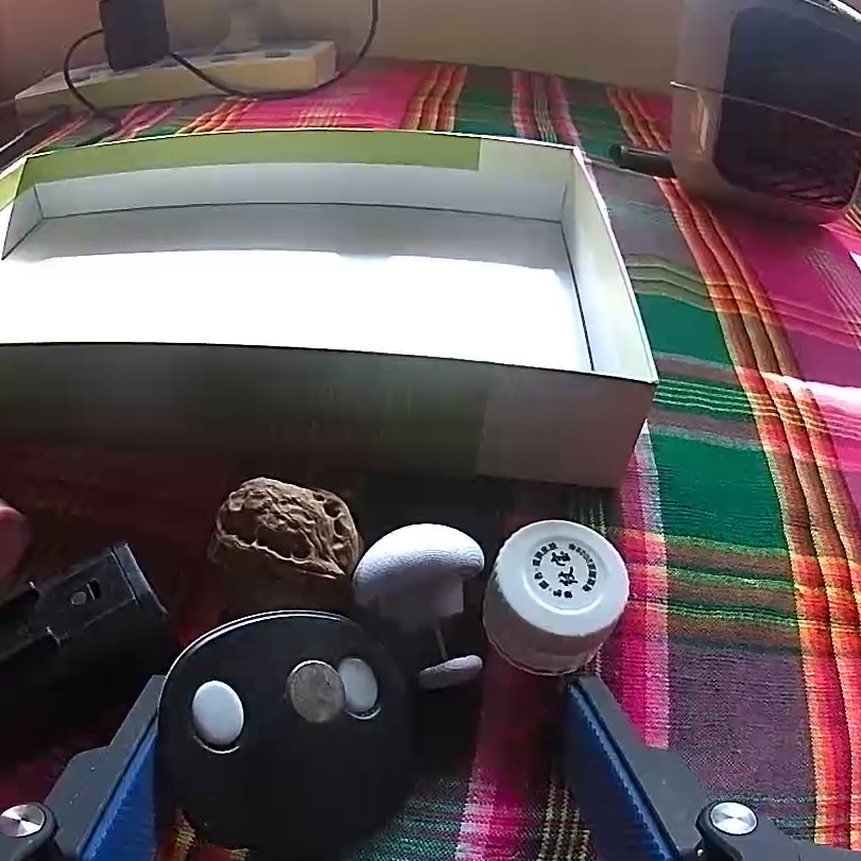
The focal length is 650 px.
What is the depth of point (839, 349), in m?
0.201
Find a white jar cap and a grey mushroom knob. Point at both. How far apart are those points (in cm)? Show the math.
White jar cap: at (555, 582), depth ≈ 12.0 cm
Grey mushroom knob: at (417, 566), depth ≈ 11.8 cm
Difference across the image ≈ 2.7 cm
Depth difference = 12.0 - 11.8 = 0.2 cm
Straight-line distance = √(difference across the image² + depth difference²) = √(2.7² + 0.2²) = 2.7 cm
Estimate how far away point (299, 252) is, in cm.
22.4
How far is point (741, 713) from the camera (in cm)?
11.9
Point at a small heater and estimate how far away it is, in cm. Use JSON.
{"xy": [778, 99], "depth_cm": 21.5}
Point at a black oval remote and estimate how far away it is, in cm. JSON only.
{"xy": [285, 730], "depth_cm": 10.3}
